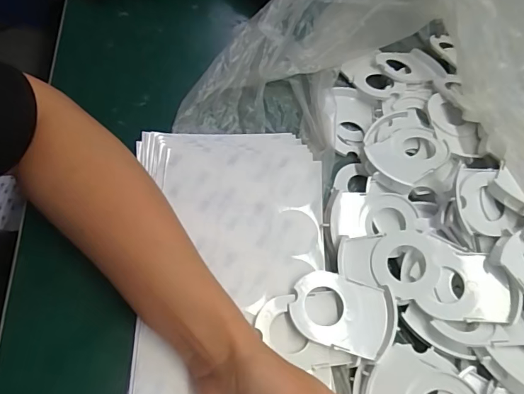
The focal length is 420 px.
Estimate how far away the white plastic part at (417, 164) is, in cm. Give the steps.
Edges: (375, 179), (433, 131)
Real size ≈ 7.0 cm
Size in pixels = √((433 - 375)² + (179 - 131)²) = 75 px
Distance = focal length × real size / size in pixels = 420 × 7.0 / 75 = 39.2 cm
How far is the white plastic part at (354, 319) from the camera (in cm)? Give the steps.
Edges: (289, 304), (385, 336)
Real size ≈ 7.8 cm
Size in pixels = √((385 - 289)² + (336 - 304)²) = 101 px
Distance = focal length × real size / size in pixels = 420 × 7.8 / 101 = 32.4 cm
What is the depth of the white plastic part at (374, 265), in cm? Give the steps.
Edges: (338, 266), (439, 266)
Real size ≈ 8.2 cm
Size in pixels = 439 - 338 = 101 px
Distance = focal length × real size / size in pixels = 420 × 8.2 / 101 = 34.1 cm
